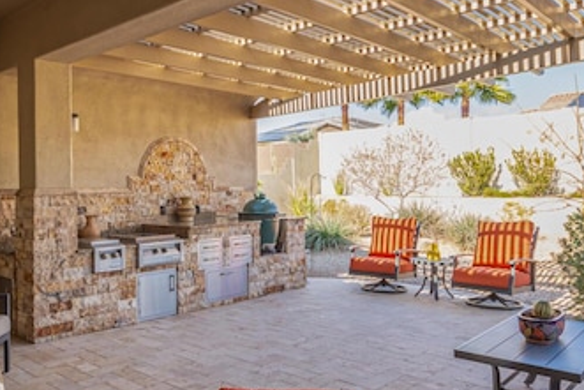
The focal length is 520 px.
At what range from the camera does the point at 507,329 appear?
12.6 feet

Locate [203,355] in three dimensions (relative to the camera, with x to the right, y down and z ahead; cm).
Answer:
(-79, 140, 453)

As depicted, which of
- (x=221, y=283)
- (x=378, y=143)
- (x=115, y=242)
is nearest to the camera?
(x=115, y=242)

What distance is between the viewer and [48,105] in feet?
16.1

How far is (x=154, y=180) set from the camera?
7.14m

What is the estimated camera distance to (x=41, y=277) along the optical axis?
4807mm

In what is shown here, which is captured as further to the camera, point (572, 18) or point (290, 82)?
point (290, 82)

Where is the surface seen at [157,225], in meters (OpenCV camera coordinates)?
(-1.79, 0.39, 6.72)

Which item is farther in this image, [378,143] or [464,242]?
[378,143]

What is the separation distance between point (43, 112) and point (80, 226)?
1.69 metres

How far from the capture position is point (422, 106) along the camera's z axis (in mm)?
15124

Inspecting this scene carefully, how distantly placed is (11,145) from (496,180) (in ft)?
29.9

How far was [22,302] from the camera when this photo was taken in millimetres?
4904

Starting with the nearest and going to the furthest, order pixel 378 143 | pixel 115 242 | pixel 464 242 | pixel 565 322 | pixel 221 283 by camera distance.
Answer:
1. pixel 565 322
2. pixel 115 242
3. pixel 221 283
4. pixel 464 242
5. pixel 378 143

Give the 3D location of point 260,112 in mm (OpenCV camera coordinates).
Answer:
(-572, -1397, 8772)

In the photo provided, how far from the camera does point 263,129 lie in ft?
56.4

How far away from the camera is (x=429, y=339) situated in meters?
5.15

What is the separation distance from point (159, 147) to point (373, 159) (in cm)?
607

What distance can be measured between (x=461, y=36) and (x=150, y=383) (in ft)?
14.3

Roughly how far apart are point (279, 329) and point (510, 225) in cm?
321

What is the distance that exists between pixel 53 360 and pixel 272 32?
3.76m

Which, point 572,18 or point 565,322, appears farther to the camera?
point 572,18

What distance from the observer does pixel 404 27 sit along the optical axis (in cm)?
562
